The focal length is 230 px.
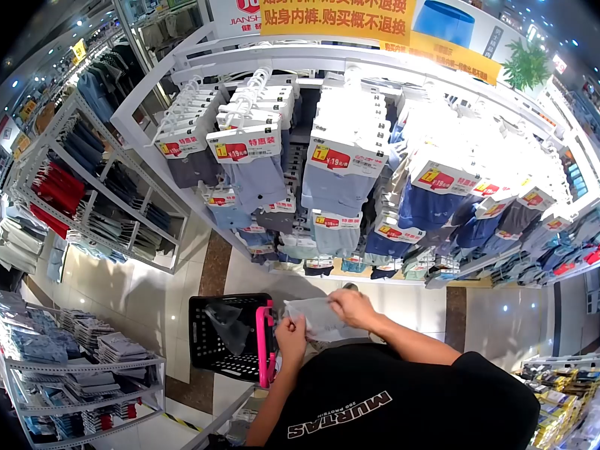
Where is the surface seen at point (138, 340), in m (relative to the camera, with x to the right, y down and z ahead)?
(-1.468, 0.983, 1.476)

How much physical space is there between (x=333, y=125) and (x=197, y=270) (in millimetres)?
1749

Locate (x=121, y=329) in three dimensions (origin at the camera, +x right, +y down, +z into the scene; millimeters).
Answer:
(-1695, 925, 1487)

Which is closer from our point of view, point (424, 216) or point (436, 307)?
point (424, 216)

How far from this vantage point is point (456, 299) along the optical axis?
1457 millimetres

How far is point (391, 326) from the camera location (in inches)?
16.54

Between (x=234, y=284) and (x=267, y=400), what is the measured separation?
4.512ft

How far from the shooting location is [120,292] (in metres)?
1.744

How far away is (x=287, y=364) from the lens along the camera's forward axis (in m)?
0.426

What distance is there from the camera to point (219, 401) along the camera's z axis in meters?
1.424

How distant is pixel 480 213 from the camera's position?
13.72 inches

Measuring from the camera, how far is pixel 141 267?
5.890 feet

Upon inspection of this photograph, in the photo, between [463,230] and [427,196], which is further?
[463,230]

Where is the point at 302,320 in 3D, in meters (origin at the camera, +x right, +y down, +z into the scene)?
(0.004, 0.224, 0.507)

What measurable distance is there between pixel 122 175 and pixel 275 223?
117.2 centimetres

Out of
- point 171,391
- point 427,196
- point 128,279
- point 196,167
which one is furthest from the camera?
point 128,279

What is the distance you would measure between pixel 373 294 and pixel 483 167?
1.309 m

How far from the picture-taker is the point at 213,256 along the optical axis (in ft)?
5.744

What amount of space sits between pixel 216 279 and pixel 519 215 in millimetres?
1804

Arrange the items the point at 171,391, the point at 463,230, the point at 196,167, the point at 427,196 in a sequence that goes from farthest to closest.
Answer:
the point at 171,391
the point at 196,167
the point at 463,230
the point at 427,196

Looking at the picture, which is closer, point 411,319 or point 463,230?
point 463,230

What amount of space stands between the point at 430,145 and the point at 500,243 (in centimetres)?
62.0

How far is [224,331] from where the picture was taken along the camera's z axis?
122.9 cm
